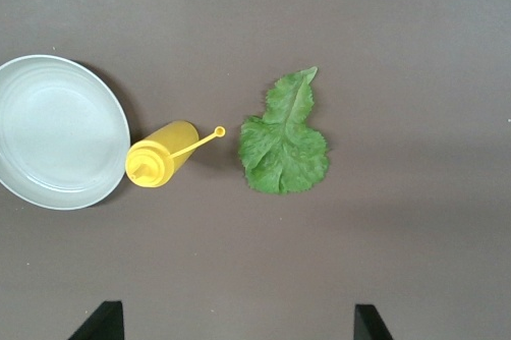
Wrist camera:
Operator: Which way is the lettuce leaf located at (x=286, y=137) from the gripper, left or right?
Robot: Right
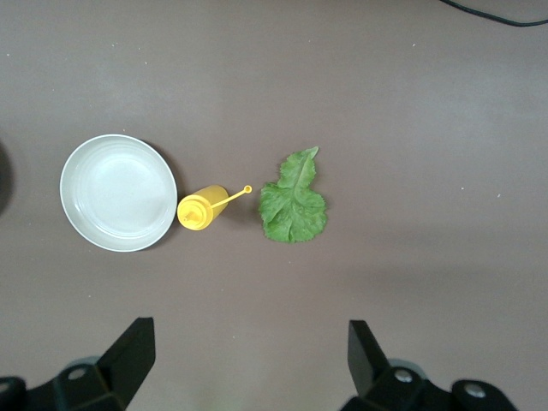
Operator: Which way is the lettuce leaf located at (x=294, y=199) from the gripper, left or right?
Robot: Right
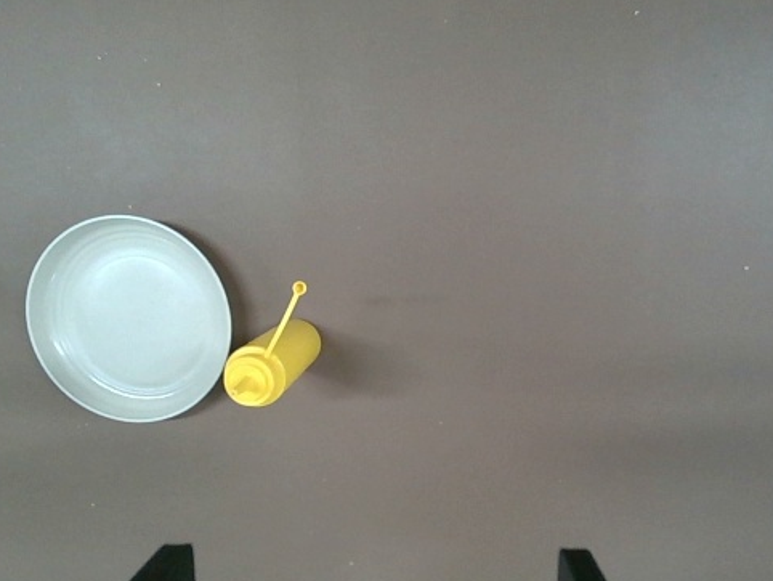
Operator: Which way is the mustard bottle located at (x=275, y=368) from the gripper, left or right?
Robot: Left
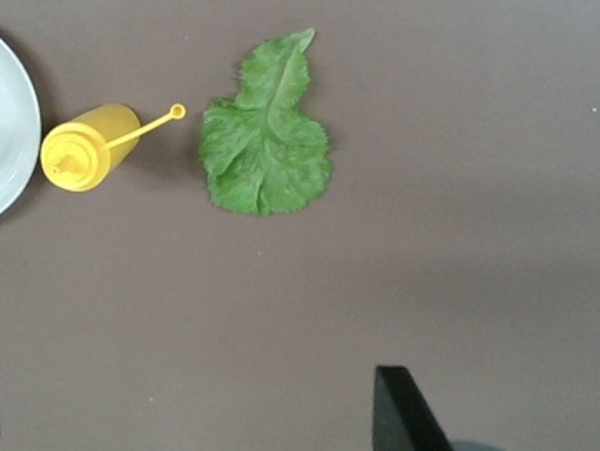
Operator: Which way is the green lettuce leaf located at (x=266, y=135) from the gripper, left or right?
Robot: Right
